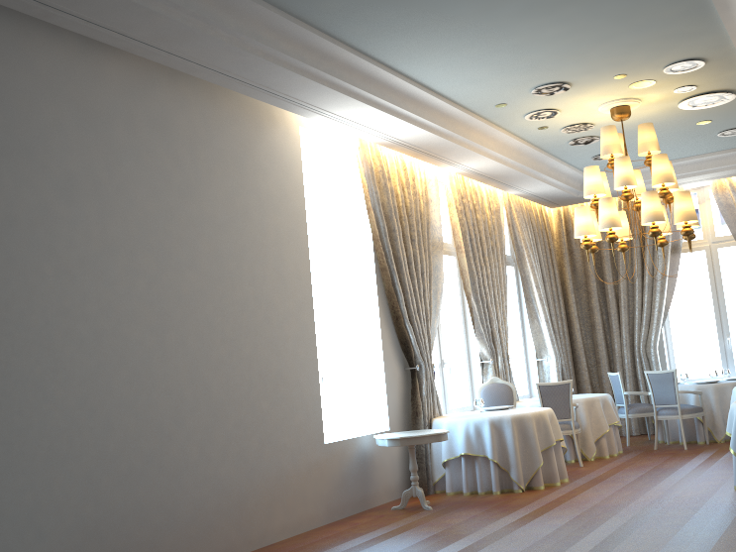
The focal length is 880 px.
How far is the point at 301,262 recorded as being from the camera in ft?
29.3

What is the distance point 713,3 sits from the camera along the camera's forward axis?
24.3ft

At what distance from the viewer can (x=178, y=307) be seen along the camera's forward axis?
7.24 metres

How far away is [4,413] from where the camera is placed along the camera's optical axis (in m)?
5.69

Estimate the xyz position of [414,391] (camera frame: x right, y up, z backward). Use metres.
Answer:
(0.55, -1.37, -10.46)

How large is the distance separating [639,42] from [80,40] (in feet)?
16.7

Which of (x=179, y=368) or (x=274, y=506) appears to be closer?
(x=179, y=368)

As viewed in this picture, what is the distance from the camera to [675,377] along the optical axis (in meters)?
12.3

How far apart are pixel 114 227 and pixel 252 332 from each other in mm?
1825

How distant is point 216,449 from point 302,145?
3.94m

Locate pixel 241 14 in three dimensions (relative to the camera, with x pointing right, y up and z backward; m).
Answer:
(-0.98, 2.02, -6.72)

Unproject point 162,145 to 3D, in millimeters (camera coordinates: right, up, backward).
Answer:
(-1719, 1096, -7323)

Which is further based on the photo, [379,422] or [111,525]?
[379,422]

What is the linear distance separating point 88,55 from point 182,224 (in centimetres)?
156

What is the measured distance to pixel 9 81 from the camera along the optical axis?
19.8ft

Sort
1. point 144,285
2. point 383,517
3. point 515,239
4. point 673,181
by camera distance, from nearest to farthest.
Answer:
point 144,285, point 383,517, point 673,181, point 515,239

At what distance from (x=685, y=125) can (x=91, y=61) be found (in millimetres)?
8101

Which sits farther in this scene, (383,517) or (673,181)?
(673,181)

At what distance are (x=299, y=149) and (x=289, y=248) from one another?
1.13 metres

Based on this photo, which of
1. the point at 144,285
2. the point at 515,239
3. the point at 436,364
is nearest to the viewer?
the point at 144,285

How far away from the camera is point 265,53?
7.19 m

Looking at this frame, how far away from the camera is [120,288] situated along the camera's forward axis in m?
6.70

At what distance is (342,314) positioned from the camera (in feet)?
34.2
